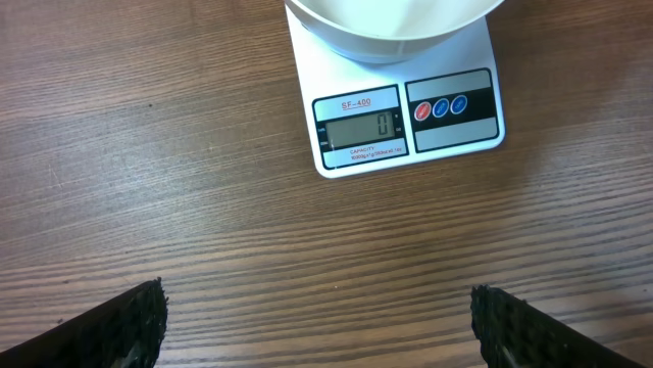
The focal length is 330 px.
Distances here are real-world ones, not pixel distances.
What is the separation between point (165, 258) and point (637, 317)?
390 millimetres

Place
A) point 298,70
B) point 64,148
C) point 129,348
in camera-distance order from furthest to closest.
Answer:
point 64,148
point 298,70
point 129,348

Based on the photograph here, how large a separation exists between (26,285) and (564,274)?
448 millimetres

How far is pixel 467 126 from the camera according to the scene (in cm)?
25.8

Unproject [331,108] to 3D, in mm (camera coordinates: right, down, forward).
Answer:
(3, -59, 257)

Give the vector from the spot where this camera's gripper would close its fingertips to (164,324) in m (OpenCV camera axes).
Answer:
(-0.047, 0.007, 0.002)

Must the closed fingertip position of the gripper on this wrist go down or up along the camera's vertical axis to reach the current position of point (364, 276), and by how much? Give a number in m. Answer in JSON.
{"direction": "down", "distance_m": 0.041}

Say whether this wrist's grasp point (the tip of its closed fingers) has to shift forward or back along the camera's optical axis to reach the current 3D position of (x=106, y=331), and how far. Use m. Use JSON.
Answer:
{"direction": "back", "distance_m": 0.024}

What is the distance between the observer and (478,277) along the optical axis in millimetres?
271

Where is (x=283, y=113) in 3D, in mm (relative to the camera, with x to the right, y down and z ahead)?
(-37, -59, 278)

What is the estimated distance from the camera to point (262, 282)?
27.2cm

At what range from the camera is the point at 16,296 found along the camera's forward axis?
0.274 metres

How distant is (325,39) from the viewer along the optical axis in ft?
0.687

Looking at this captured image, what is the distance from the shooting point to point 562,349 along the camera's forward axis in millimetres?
64

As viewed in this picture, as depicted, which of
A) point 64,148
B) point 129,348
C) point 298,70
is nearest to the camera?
point 129,348

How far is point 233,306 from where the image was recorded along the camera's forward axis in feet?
0.892

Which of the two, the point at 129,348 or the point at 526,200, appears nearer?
the point at 129,348

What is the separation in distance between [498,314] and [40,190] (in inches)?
13.66

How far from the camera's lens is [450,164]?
0.901 ft

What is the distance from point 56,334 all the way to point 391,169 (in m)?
0.240

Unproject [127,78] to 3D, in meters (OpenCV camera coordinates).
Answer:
(-0.171, -0.091, 0.280)

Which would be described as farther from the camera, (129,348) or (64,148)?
(64,148)

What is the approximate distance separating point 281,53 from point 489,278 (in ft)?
0.837

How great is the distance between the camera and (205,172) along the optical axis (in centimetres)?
27.6

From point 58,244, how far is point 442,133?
0.329 metres

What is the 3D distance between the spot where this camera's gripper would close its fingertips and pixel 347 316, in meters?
0.191

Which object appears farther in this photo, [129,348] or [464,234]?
[464,234]
